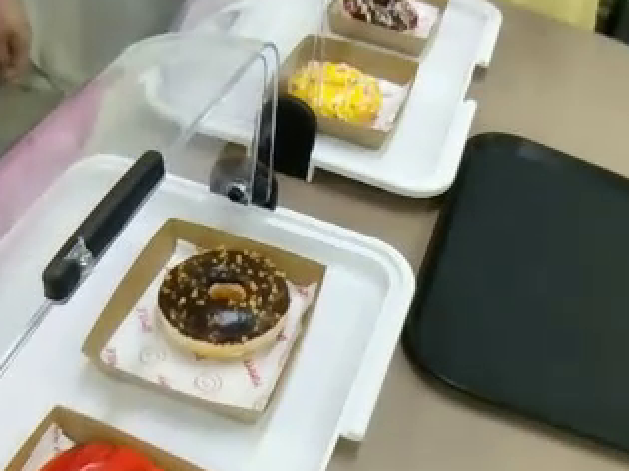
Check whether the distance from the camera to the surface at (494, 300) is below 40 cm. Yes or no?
no
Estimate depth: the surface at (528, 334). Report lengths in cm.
about 56.6 cm
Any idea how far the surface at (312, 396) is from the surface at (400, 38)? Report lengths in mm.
about 501 mm
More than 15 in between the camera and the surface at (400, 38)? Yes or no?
yes
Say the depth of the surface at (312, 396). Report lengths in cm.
about 48.9 cm
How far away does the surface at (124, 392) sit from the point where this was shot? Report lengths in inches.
about 18.6 in
